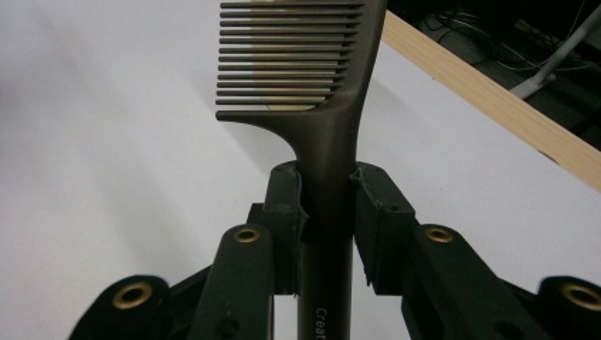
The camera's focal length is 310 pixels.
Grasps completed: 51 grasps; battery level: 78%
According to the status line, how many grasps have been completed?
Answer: 51 grasps
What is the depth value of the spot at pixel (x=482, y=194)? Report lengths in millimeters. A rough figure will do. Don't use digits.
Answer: two hundred seventy-four millimetres
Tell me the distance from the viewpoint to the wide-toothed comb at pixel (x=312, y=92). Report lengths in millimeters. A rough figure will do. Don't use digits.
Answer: seventy-seven millimetres
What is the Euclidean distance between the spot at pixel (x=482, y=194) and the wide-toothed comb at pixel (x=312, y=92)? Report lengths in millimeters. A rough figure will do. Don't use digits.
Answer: two hundred fifty-eight millimetres
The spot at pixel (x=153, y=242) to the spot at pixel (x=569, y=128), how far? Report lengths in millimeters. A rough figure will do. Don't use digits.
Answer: one thousand five hundred ninety-three millimetres
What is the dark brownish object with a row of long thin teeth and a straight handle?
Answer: It is a comb.
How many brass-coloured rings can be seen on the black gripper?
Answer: Four rings
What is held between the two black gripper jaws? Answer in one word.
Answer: Comb
